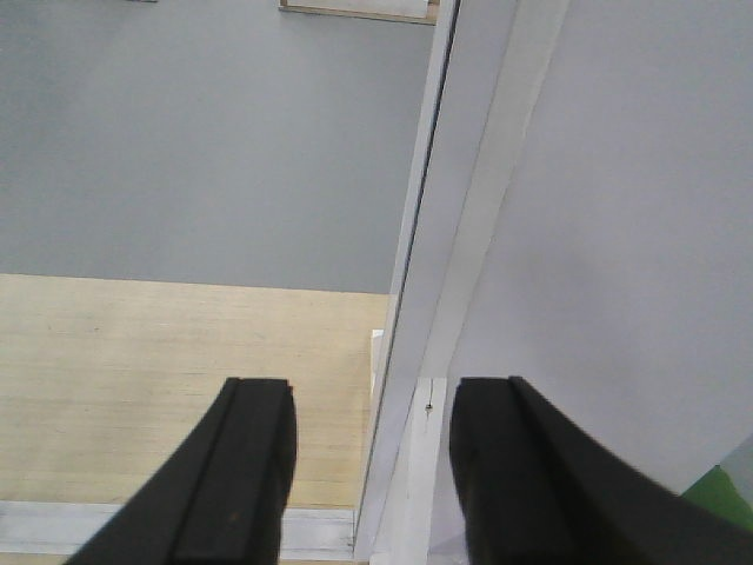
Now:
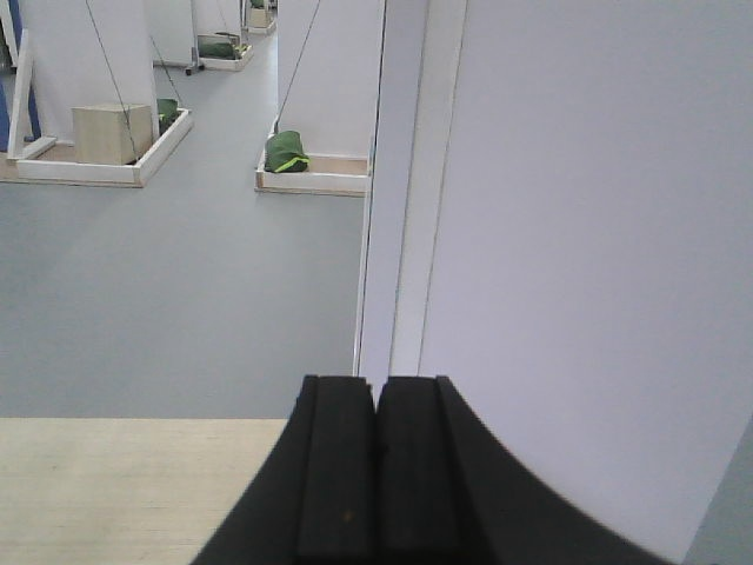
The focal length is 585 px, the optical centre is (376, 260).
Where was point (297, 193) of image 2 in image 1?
[326, 15]
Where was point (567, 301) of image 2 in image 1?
[619, 308]
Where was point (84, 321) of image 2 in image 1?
[110, 170]
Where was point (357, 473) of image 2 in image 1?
on the gripper
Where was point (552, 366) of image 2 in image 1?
[590, 359]
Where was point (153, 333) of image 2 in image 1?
[180, 187]
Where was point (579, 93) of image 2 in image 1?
[683, 113]
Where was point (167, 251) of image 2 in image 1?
[188, 87]
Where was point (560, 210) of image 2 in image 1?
[631, 228]
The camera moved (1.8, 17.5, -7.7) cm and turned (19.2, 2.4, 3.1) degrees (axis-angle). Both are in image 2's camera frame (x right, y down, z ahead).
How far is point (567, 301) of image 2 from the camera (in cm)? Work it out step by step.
Same point in image 1: (619, 308)
Lens distortion: small
With the camera's turn undone = (619, 308) rotated by (-19.2, -2.4, -3.1) degrees = (618, 502)
Disparity in y = 502 − 301 = 201 px
Pixels from centre = 502 − 260 = 242 px
Depth = (focal length × move down − pixels from centre × move ahead) / disparity = (585 × 17.5 − 242 × (-7.7)) / 201 = (10237.5 − (-1863.4)) / 201 = 12100.9 / 201 = 60.2 cm
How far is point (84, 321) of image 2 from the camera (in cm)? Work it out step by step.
Same point in image 1: (110, 170)
Lens distortion: small
With the camera's turn undone = (110, 170) rotated by (-19.2, -2.4, -3.1) degrees = (78, 384)
Disparity in y = 384 − 321 = 63 px
Pixels from centre = 384 − 260 = 124 px
Depth = (focal length × move down − pixels from centre × move ahead) / disparity = (585 × 17.5 − 124 × (-7.7)) / 63 = (10237.5 − (-954.8)) / 63 = 11192.3 / 63 = 177.7 cm
